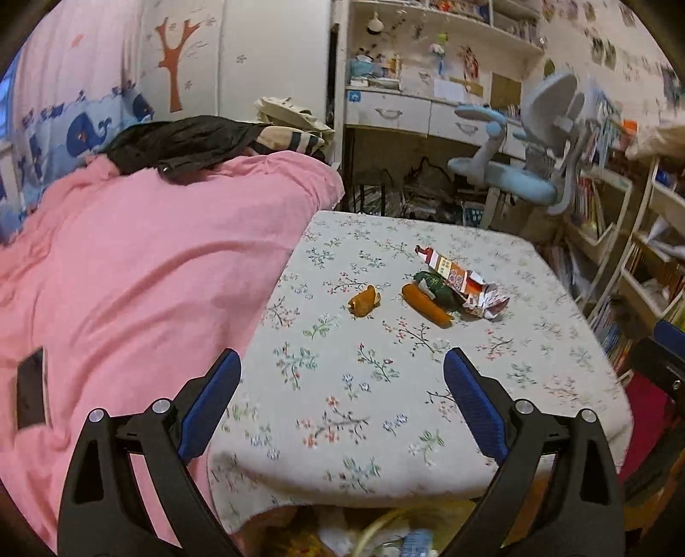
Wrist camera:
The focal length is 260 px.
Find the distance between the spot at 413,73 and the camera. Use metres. 1.317
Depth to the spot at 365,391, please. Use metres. 0.226
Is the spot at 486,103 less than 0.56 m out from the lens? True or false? False.
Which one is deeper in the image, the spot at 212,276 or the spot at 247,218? spot at 247,218
